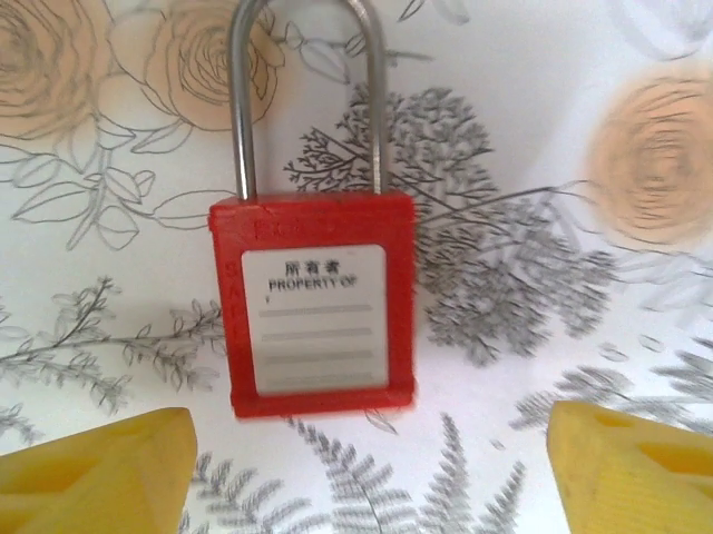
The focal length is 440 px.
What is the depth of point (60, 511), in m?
0.057
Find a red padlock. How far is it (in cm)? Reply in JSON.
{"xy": [318, 298], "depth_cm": 8.4}
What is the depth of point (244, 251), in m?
0.081
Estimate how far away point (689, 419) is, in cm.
12.2
